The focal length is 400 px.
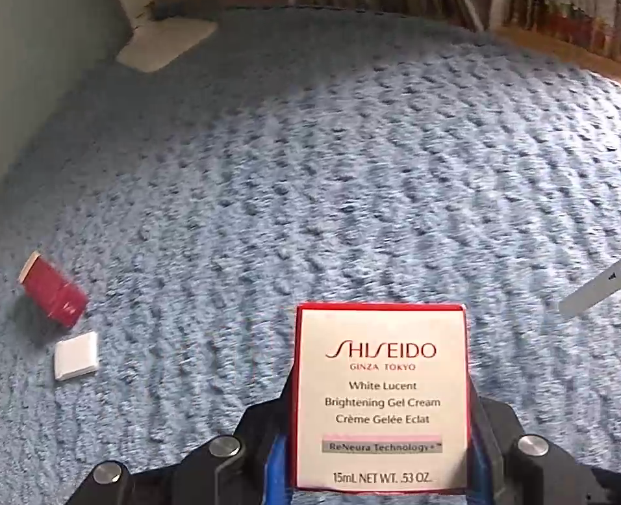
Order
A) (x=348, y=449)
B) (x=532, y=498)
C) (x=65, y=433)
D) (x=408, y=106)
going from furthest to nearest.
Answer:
1. (x=408, y=106)
2. (x=65, y=433)
3. (x=348, y=449)
4. (x=532, y=498)

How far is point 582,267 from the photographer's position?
22.3 cm

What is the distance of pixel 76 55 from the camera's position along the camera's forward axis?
463 millimetres

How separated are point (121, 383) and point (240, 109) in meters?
0.26

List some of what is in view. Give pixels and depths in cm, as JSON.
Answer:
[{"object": "small white box", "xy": [76, 357], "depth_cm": 25.2}, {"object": "blue bedspread", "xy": [313, 165], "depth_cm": 30.2}, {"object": "red box", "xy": [53, 288], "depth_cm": 26.2}]

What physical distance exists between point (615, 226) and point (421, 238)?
0.493 feet

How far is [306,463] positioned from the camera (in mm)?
79

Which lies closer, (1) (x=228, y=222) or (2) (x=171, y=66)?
(1) (x=228, y=222)

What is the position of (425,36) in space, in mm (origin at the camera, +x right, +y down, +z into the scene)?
(116, -239, 382)

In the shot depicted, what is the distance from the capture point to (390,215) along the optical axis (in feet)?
0.88

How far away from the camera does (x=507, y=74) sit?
0.33m

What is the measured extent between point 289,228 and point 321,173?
0.05m

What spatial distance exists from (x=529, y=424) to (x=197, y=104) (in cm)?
39.4

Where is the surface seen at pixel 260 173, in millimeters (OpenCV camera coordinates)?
(-40, -61, 308)

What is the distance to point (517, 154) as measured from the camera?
28.0cm

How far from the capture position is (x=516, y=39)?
1.308 ft

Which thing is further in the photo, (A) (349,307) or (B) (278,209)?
(B) (278,209)

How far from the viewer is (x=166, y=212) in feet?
1.02
